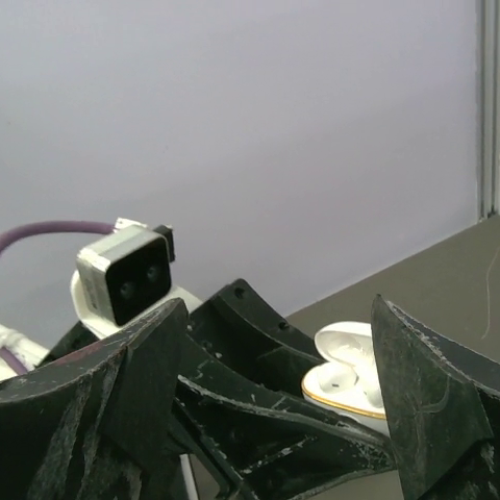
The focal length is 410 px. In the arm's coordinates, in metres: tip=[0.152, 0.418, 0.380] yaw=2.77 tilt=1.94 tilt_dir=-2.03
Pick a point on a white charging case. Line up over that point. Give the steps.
White charging case: at (344, 385)
Where the gripper would land: (309, 417)
Error right in the image ≈ 0.017 m
Error up in the image ≈ 0.008 m
Image right, in the arm's axes = (cos(yaw), sin(yaw)) = (cos(2.77), sin(2.77)) = (-0.932, 0.363)
Image up, in the arm's axes = (-sin(yaw), cos(yaw)) = (-0.363, -0.932)
Move = error right × image right + error up × image up = 0.017 × (-0.932, 0.363) + 0.008 × (-0.363, -0.932) = (-0.019, -0.001) m
New position = tip + move = (0.152, 0.418) + (-0.019, -0.001) = (0.133, 0.417) m
Distance to move = √((-0.019)² + (-0.001)²) = 0.019 m
Lined up before the move (within 0.02 m)? 0.019 < 0.02, so yes
